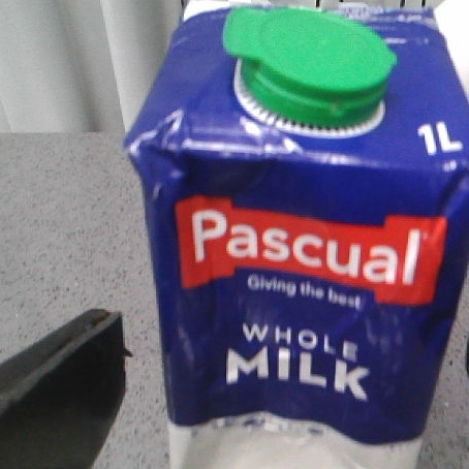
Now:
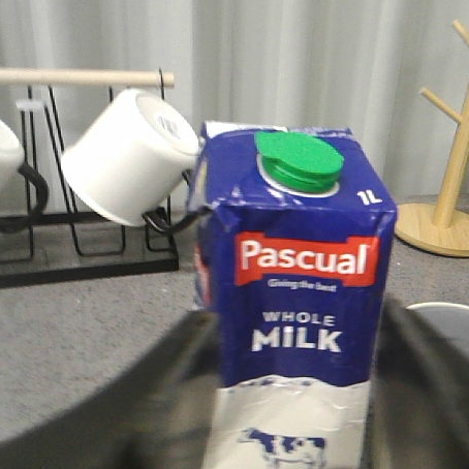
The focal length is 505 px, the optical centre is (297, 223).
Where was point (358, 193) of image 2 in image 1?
moved
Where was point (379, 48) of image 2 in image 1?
out of view
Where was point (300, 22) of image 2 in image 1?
out of view
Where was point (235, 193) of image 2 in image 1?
moved
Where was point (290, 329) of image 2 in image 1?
moved
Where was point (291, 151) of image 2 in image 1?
moved
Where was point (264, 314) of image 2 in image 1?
moved
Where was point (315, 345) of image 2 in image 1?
moved
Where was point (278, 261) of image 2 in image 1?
moved
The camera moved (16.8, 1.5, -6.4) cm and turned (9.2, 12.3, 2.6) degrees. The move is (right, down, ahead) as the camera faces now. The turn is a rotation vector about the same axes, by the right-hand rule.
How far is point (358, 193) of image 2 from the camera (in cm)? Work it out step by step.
In image 1: it moved, so can't triangulate
Depth ≈ 19.3 cm
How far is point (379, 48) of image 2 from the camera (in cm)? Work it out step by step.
In image 1: out of view, so can't triangulate
Depth ≈ 63.7 cm
